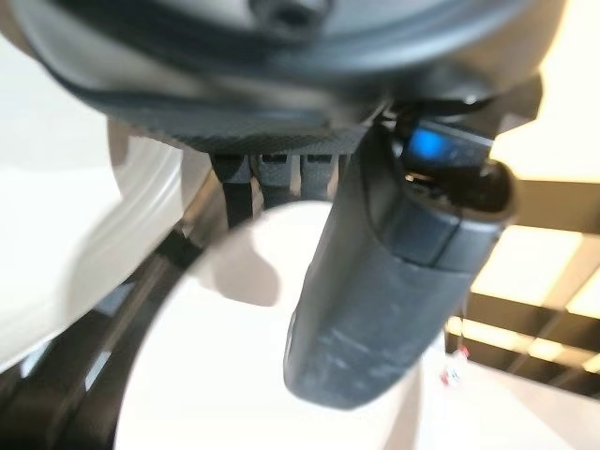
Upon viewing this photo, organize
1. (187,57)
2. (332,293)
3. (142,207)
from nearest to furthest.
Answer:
(187,57), (332,293), (142,207)

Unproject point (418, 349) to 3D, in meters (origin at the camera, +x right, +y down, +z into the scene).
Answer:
(0.026, 0.028, 0.071)

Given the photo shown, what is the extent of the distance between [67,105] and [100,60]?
0.401 ft

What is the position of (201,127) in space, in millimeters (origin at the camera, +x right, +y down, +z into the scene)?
(-26, -25, 65)

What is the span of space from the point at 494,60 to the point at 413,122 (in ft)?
0.048

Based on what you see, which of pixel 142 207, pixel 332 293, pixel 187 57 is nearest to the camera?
pixel 187 57

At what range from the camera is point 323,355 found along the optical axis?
0.078 m

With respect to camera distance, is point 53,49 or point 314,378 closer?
point 53,49

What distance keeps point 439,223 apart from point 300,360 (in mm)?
62

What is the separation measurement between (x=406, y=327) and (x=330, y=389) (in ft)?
0.123

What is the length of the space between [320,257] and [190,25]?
0.052 meters

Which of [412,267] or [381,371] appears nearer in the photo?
[412,267]

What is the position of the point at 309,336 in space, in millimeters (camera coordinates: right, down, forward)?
(-1, 28, 80)

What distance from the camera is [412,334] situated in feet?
0.220

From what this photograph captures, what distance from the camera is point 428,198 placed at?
50 mm

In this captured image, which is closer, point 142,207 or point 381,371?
point 381,371

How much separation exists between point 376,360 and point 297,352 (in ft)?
0.086

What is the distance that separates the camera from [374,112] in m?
0.056

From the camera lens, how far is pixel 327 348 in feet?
0.250

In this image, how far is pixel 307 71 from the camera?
47 millimetres

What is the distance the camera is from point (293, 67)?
0.155 ft

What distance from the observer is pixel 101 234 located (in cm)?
17.2

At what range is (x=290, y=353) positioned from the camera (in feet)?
0.319
